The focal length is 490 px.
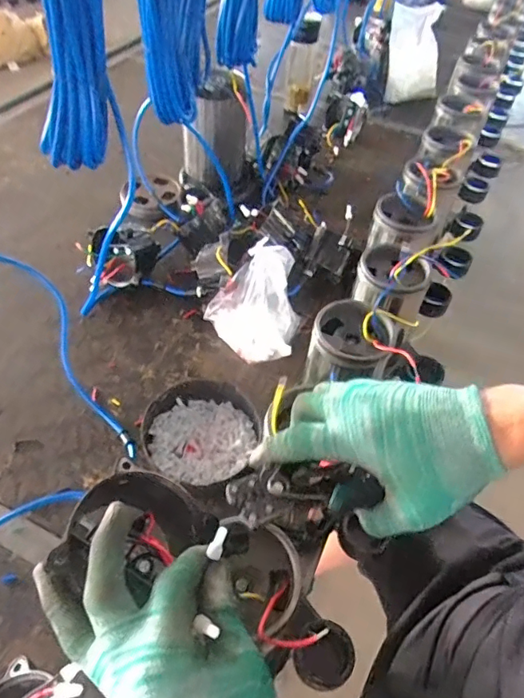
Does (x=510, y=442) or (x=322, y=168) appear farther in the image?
(x=322, y=168)

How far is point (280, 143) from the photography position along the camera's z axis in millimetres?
1006

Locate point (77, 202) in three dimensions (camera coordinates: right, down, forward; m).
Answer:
(-0.356, -0.282, 0.938)

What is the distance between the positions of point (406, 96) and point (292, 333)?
3.216 feet

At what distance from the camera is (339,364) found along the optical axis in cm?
51.3

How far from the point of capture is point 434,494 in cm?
31.6

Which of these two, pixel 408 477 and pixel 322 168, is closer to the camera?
pixel 408 477

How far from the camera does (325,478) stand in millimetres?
344

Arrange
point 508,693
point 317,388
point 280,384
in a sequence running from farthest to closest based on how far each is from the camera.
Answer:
point 280,384 → point 317,388 → point 508,693

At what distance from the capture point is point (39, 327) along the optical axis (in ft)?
2.372

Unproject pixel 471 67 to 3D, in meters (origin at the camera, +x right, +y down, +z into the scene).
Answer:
(0.441, -0.592, 1.024)

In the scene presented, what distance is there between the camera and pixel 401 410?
1.085 ft

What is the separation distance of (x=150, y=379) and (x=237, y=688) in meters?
0.475

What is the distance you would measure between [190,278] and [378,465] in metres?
0.581

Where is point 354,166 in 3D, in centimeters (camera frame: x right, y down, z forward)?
(21.4, -42.2, 112.7)

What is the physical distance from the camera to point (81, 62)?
0.437m

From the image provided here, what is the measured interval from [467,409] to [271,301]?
16.49 inches

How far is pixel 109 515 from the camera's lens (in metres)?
0.309

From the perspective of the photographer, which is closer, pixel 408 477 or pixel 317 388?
pixel 408 477

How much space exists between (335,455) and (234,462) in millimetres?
288

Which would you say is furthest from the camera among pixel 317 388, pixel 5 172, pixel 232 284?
pixel 5 172

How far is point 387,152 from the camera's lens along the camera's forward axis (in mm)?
1144

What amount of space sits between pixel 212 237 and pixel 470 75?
0.649m
